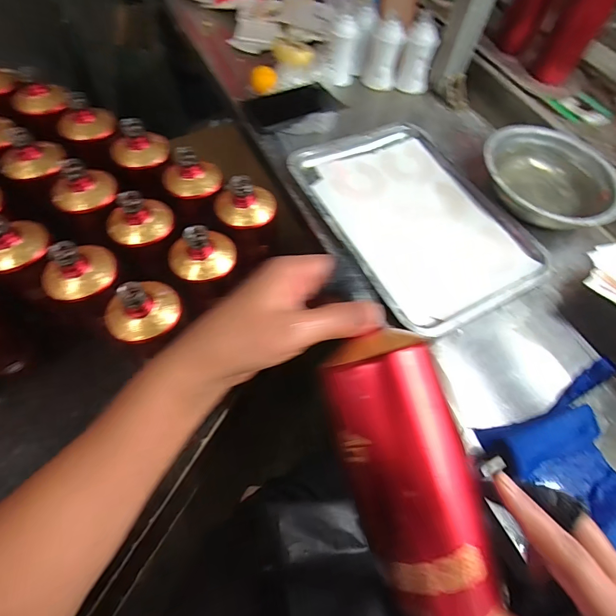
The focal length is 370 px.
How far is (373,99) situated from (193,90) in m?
1.179

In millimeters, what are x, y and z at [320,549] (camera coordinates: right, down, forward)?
(11, 213, 329)

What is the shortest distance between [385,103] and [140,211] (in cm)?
54.0

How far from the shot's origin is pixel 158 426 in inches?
8.86

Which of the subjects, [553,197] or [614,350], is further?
[553,197]

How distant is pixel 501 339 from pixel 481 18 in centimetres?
55.1

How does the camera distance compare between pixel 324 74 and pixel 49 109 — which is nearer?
pixel 49 109

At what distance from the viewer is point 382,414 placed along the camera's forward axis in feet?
0.749

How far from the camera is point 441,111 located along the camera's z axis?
0.714m

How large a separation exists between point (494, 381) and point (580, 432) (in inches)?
3.79

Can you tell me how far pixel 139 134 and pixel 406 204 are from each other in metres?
0.398

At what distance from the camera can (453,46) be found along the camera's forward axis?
0.670m

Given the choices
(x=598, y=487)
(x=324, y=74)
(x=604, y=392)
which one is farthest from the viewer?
(x=324, y=74)

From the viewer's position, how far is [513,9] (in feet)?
2.626

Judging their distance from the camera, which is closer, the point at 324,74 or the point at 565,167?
the point at 565,167

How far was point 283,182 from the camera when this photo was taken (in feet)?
1.894

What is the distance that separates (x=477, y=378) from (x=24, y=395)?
62.5 cm

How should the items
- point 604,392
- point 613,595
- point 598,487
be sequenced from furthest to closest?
point 604,392 → point 598,487 → point 613,595

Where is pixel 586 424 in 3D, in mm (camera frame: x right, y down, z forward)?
(281, 117, 377)

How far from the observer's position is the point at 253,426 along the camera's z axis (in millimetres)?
750

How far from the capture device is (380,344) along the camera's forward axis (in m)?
0.237

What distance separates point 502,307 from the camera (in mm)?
485

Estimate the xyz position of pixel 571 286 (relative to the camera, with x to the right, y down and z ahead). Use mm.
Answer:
(341, -28, 484)
